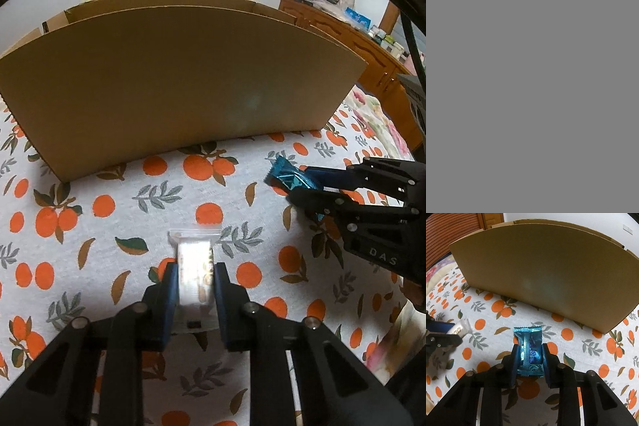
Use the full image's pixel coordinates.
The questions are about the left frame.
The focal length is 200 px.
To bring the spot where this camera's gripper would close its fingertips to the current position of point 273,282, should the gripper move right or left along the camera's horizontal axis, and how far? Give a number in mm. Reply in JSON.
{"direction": "right", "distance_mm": 56}

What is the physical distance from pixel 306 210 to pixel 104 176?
0.178 meters

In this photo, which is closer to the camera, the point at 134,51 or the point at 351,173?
the point at 134,51

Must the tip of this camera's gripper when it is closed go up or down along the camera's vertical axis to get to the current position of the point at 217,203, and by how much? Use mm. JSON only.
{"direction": "up", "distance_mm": 45}

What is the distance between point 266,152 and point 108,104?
0.147 meters

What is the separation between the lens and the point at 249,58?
0.323ft

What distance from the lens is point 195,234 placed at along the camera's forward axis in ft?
0.417

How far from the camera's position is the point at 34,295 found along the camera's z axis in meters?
0.095

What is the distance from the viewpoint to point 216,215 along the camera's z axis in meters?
0.150

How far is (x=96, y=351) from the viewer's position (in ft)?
0.193

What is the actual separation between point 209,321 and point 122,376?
74 mm

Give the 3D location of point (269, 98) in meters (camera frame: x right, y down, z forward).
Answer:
(0.048, -0.095, 0.142)

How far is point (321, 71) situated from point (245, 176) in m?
0.124

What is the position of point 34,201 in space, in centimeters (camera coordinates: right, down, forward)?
(-15.4, -1.1, 12.4)

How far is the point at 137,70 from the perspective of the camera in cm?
8.2

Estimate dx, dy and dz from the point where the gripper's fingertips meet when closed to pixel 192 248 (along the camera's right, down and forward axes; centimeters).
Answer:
(-0.2, -1.6, -0.9)

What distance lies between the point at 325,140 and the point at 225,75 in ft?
0.600

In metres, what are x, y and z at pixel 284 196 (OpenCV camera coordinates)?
(0.063, -0.015, 0.170)

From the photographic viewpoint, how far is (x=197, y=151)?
172 mm

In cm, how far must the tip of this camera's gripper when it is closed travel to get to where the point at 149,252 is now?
3.4

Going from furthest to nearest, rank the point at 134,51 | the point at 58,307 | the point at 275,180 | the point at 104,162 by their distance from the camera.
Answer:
the point at 275,180, the point at 104,162, the point at 58,307, the point at 134,51

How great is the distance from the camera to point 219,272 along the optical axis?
110 mm

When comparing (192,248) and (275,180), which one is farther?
(275,180)

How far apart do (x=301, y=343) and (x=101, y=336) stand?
0.080m

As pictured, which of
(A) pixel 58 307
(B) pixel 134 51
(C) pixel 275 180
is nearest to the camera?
(B) pixel 134 51

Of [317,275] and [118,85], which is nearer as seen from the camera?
[118,85]

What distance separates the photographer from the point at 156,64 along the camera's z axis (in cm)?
8.4
